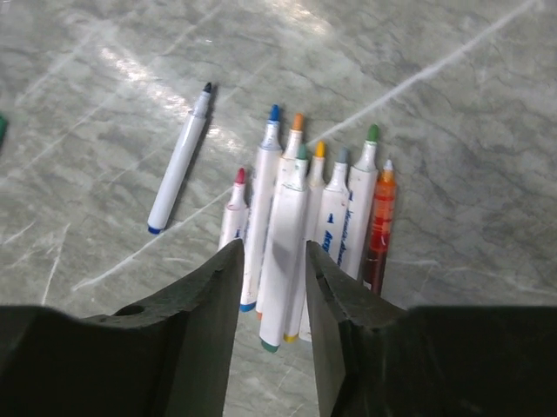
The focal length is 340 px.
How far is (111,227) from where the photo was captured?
0.667ft

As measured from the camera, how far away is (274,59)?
157 mm

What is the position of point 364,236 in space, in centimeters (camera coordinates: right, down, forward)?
(3.9, 1.5, 16.7)

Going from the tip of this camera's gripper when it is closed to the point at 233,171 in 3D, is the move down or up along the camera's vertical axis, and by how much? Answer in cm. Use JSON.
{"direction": "up", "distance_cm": 3.7}

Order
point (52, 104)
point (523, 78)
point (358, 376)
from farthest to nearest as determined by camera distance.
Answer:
1. point (52, 104)
2. point (523, 78)
3. point (358, 376)

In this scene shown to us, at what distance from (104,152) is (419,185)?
16.7 cm

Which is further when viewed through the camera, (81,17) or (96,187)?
(96,187)

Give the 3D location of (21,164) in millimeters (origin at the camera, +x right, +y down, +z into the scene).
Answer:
(-157, -25, 202)

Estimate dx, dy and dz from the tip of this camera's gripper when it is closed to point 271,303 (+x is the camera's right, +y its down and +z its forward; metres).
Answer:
(-0.002, 0.033, 0.033)

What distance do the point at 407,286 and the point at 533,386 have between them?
6.21 inches

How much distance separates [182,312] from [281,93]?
0.385ft

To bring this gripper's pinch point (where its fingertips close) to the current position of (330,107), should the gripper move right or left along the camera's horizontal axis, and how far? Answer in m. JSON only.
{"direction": "right", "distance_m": 0.026}

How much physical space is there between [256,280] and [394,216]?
0.258ft

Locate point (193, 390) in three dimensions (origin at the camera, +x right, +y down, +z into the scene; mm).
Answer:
(-21, 43, 79)

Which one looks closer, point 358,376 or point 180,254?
point 358,376

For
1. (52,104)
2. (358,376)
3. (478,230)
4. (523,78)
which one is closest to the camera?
(358,376)

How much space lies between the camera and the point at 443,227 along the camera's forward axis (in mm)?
166

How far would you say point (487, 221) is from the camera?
16.1cm

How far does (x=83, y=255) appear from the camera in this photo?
214 mm

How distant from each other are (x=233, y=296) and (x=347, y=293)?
5.9 cm

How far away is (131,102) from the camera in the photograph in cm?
17.7

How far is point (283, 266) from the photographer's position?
17.5 centimetres

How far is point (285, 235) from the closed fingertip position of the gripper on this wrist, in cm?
2.1

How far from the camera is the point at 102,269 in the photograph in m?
0.215

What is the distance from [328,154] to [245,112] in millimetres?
45

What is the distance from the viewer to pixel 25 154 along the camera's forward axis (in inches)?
7.83

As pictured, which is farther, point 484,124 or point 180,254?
point 180,254
